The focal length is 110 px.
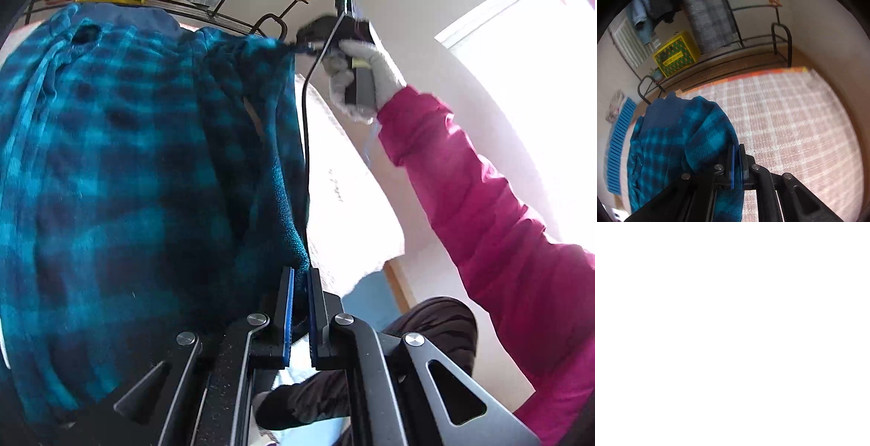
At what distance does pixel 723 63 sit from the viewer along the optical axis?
3.102ft

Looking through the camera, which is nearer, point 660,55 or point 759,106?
point 759,106

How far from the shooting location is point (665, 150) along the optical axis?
230 millimetres

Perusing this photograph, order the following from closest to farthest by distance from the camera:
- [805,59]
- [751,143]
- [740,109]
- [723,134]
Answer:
1. [723,134]
2. [751,143]
3. [740,109]
4. [805,59]

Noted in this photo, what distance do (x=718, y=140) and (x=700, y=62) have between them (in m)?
0.749

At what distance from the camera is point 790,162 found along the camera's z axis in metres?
0.166

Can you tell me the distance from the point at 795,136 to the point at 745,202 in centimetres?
16.4

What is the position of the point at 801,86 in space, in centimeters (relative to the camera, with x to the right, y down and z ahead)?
(19.4, -9.4, 25.4)

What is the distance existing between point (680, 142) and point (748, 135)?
0.154 m

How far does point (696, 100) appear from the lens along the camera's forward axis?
0.840 feet

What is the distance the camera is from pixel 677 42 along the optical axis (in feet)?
1.686

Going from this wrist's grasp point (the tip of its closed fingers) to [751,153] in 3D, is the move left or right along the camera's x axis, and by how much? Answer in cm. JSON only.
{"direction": "right", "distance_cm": 3.0}

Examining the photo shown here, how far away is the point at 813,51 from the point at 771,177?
1198 millimetres

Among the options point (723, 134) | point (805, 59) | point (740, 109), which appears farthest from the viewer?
point (805, 59)

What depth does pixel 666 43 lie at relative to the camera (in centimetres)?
52.7

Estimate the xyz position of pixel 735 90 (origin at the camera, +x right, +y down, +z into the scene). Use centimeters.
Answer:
(0.2, -7.9, 29.5)

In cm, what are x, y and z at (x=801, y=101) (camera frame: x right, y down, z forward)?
(17.0, -4.3, 22.9)

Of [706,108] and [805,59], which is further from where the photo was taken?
[805,59]

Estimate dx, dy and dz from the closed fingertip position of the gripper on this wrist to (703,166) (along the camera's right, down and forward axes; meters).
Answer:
(-0.047, 0.035, 0.011)

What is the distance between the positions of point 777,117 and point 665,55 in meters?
0.865

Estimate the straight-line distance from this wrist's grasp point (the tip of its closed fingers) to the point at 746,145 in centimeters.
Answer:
8.1

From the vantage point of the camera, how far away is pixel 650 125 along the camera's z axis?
12.00 inches

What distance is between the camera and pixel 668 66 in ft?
2.140

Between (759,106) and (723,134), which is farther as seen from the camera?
(759,106)

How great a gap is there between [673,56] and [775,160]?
875mm

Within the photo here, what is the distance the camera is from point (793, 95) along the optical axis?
24.4 cm

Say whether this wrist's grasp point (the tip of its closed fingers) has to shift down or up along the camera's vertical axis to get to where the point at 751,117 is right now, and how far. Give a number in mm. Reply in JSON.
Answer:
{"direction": "up", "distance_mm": 39}
